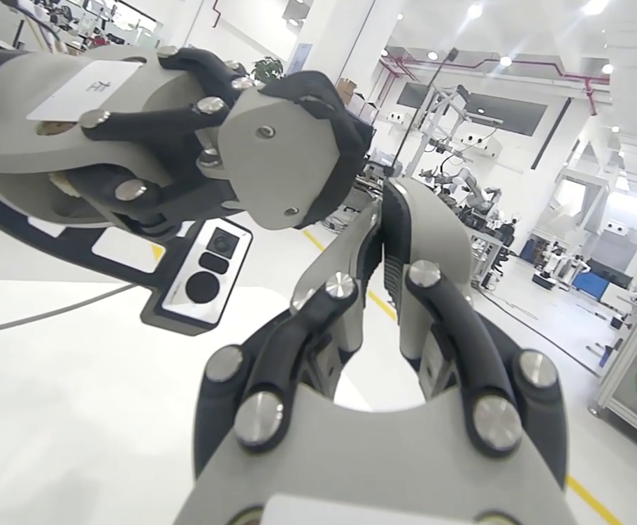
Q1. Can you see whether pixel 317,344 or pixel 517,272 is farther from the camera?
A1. pixel 517,272

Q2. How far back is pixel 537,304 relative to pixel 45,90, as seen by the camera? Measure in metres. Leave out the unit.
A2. 4.65

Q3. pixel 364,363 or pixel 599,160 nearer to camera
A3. pixel 364,363

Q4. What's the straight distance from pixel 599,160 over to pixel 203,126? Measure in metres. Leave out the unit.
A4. 8.09

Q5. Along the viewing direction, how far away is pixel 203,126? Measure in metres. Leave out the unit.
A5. 0.10

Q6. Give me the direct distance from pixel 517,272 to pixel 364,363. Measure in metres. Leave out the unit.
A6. 5.63

